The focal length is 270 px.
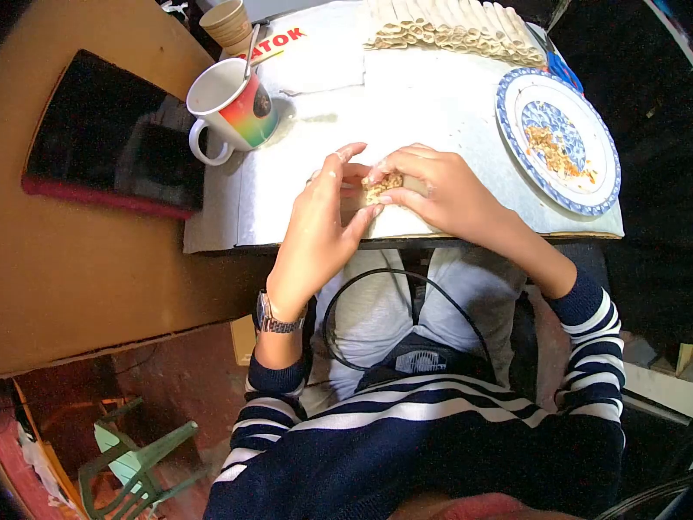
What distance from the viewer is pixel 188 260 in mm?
298

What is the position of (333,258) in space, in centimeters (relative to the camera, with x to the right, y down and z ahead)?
(-1.1, -0.1, 22.5)

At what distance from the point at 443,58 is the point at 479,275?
0.330 m

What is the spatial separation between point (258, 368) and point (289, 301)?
148 millimetres

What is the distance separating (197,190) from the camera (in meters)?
0.302

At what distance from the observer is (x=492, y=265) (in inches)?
14.01

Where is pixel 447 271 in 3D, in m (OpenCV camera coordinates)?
(0.169, 0.019, 0.421)

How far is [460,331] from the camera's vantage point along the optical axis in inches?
16.02

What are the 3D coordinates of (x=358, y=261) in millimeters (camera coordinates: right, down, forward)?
(17, 2, 381)

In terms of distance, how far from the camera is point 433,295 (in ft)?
1.502

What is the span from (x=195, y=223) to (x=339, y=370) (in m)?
0.318

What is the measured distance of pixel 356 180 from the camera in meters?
0.264

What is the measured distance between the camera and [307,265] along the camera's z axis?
0.219 meters

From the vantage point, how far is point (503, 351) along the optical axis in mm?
389

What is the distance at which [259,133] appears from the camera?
0.275m
